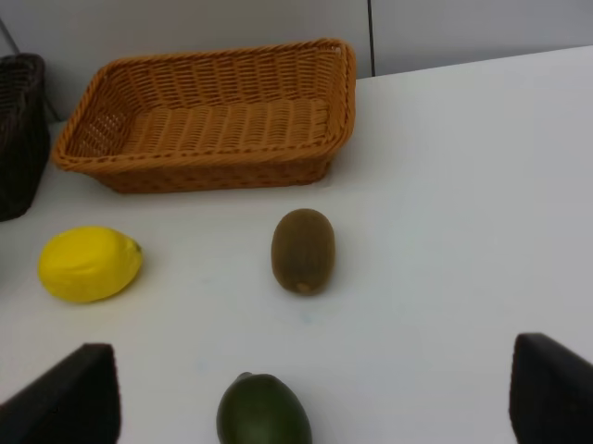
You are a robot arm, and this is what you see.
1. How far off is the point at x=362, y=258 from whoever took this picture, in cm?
It's 47.9 cm away.
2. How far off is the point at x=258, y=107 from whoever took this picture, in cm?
It's 65.6 cm away.
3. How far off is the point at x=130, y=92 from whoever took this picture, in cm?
It's 66.4 cm away.
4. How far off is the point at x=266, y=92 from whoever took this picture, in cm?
It's 65.4 cm away.
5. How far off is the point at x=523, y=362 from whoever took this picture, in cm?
It's 11.2 cm away.
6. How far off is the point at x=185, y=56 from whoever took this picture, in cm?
It's 63.2 cm away.
